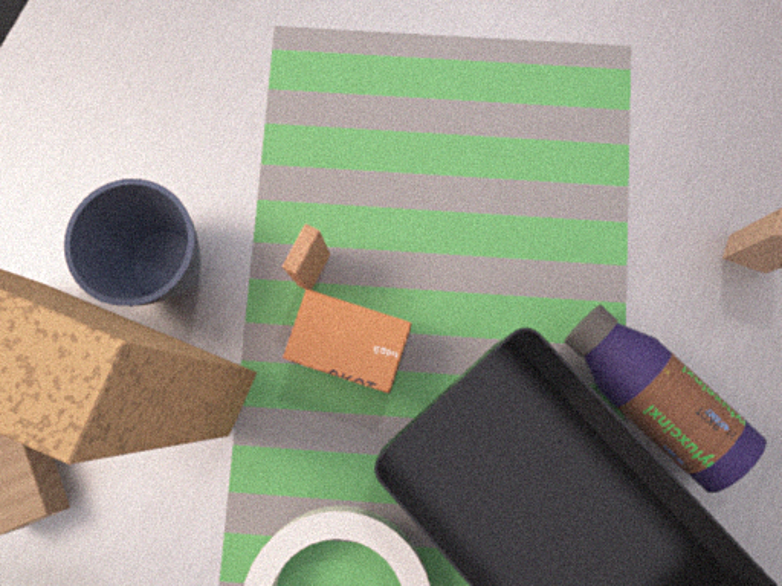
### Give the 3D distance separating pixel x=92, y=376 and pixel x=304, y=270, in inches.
7.2

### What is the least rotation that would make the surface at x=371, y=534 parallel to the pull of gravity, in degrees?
90

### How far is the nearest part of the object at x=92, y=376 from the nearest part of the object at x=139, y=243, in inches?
0.2

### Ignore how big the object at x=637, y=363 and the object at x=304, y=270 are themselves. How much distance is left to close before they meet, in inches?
5.9

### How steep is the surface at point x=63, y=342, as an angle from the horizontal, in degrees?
0

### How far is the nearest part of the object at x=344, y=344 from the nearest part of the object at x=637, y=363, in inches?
3.5

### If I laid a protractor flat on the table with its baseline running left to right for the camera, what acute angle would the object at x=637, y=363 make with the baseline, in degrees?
44

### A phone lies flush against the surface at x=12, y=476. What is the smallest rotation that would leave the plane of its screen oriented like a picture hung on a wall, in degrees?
90

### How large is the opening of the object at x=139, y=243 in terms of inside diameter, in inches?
2.5

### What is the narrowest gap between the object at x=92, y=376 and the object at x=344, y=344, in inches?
0.9

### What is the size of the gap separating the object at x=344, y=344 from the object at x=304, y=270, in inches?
0.2

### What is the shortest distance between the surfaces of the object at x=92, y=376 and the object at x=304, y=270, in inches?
2.3

